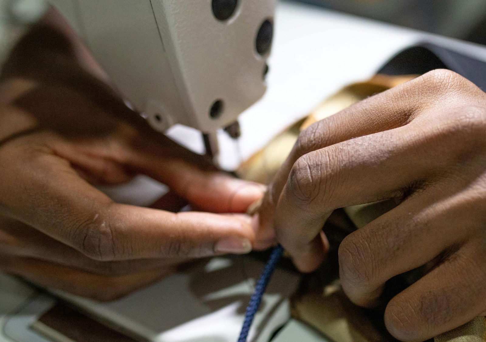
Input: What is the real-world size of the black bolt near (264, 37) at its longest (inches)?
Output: 0.6 inches
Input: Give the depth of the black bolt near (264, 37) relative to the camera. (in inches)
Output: 8.5 inches
